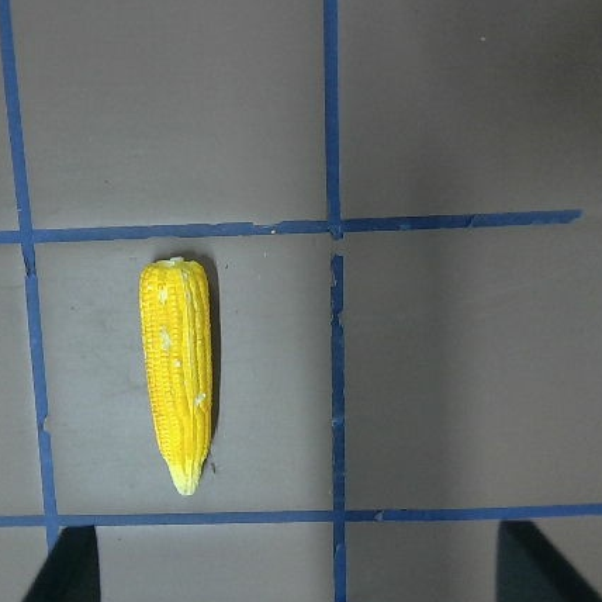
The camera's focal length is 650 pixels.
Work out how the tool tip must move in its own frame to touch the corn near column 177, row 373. 0.061 m to the left, 0.027 m down and 0.311 m forward
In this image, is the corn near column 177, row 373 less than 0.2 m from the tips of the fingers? no
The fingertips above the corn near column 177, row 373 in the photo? no
